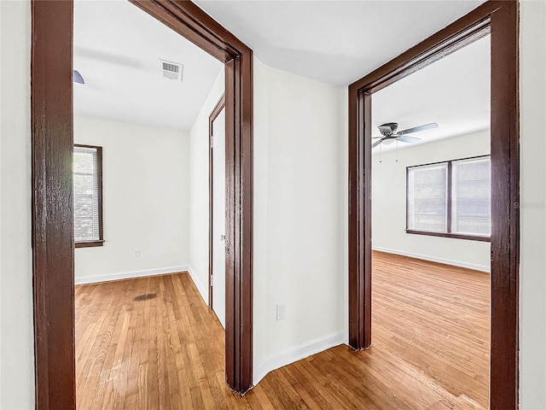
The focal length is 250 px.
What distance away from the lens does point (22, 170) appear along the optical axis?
639mm

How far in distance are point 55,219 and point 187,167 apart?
3774 mm

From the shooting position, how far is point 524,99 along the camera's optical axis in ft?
3.41

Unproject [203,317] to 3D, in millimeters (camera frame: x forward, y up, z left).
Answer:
(2586, -1184, 734)

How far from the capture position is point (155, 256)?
160 inches

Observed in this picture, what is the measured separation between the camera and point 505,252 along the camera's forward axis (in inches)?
43.6

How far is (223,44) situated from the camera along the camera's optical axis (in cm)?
146

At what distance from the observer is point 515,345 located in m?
1.07

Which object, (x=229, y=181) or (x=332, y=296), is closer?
(x=229, y=181)

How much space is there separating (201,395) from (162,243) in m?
2.99

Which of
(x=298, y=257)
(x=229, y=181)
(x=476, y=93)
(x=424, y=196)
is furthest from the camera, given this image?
(x=424, y=196)

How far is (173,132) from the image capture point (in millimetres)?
4191

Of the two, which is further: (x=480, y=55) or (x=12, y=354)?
(x=480, y=55)

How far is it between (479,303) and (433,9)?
3240 millimetres

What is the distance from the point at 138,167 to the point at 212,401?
3.53 meters

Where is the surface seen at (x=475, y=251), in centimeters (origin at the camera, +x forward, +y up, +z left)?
(450, -85, -372)

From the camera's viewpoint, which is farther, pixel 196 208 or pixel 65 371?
pixel 196 208

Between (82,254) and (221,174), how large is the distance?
2.74 m

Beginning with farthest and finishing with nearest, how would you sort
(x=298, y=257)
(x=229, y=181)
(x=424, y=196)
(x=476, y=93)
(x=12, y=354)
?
1. (x=424, y=196)
2. (x=476, y=93)
3. (x=298, y=257)
4. (x=229, y=181)
5. (x=12, y=354)

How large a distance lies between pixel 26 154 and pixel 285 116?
61.3 inches

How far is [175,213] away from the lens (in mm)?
4215

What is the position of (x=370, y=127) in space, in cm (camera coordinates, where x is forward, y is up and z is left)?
(212, 67, -84)

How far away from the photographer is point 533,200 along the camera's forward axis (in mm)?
1002
